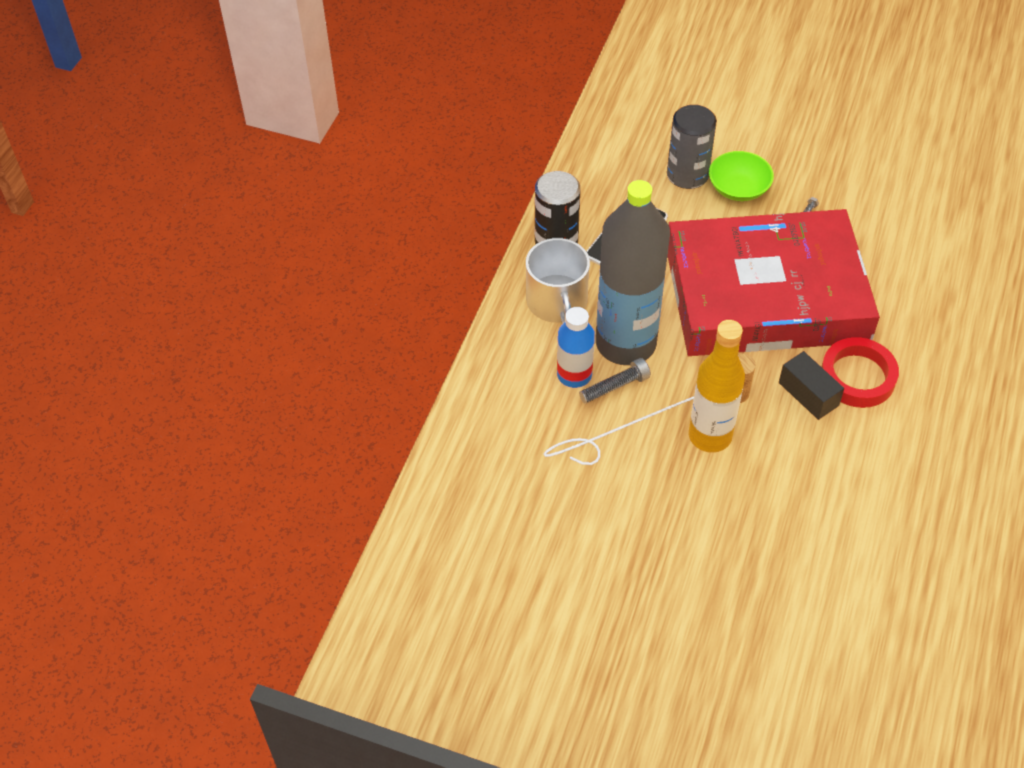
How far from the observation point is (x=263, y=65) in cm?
336.8

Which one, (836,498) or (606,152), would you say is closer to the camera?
(836,498)

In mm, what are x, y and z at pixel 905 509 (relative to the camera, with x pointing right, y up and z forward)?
(516, -165, 1852)

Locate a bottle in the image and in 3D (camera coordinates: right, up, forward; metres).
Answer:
(718,392), at (0.263, -0.011, 1.796)

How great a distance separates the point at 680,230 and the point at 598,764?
799 millimetres

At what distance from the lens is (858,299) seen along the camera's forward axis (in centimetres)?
198.4

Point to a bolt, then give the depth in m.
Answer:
(617,381), 1.951 m

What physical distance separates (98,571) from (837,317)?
5.282 feet

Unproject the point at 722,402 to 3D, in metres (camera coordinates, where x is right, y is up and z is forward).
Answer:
(0.270, -0.024, 1.812)

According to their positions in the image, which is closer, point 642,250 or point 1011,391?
point 642,250

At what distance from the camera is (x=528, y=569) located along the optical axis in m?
1.806

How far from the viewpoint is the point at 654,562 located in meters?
1.810

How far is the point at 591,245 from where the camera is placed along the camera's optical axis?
2118 mm

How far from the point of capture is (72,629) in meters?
2.749

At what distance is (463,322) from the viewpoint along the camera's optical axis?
3.187 m

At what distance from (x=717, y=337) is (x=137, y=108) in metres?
2.312

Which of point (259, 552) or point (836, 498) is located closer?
point (836, 498)

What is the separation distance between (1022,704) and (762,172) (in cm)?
89.7

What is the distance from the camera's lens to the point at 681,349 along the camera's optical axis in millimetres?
2010
